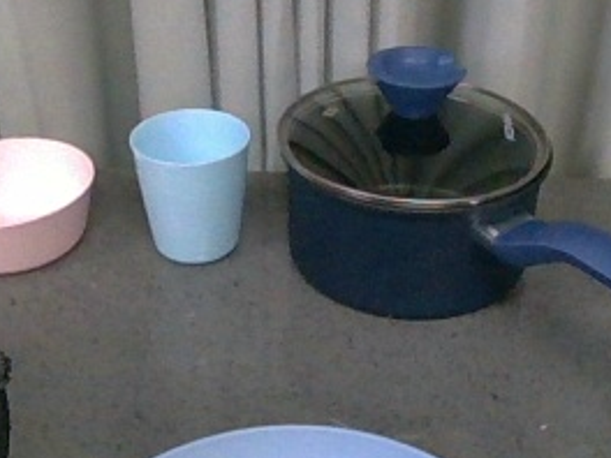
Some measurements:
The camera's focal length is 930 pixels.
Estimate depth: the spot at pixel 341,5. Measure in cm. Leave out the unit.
63.0

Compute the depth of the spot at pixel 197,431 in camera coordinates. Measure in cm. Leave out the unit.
48.5

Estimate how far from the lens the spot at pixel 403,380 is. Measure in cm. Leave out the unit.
51.8

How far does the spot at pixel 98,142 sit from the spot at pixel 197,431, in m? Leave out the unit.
0.309

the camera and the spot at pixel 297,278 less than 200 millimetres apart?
No

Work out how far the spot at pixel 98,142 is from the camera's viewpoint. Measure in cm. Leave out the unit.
71.8

